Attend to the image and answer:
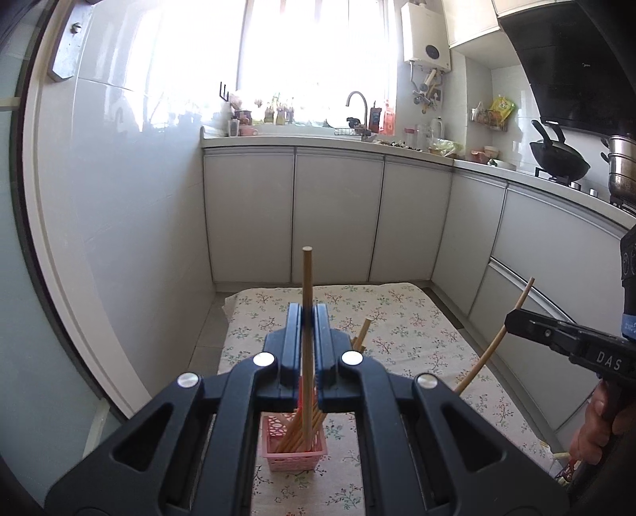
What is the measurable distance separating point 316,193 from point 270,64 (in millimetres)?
1064

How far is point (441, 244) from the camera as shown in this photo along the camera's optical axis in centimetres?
114.6

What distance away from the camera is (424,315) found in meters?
0.604

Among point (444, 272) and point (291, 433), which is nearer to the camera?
point (291, 433)

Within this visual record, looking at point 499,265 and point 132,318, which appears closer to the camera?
point 132,318

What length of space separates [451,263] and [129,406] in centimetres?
128.4

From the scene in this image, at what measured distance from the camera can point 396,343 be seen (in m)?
0.511

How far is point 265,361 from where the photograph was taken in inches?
2.67

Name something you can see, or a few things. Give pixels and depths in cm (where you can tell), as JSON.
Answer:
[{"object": "floral tablecloth", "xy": [417, 330], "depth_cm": 55.2}, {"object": "wok", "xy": [559, 157]}, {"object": "wooden chopstick", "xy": [307, 278], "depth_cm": 11.1}, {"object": "pink plastic basket", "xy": [294, 457], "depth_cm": 20.0}]

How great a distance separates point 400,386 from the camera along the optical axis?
0.060 m

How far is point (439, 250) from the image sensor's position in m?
1.160

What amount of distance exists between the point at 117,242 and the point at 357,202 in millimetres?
901

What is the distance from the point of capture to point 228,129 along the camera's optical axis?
121.8 cm

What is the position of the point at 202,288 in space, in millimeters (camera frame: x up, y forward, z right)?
(-167, 970, -440)

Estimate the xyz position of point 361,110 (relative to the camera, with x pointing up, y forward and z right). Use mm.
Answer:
(800, 1216, 316)

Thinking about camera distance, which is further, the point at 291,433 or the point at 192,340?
the point at 192,340

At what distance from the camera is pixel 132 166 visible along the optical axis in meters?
0.423

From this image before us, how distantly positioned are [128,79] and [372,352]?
0.804m
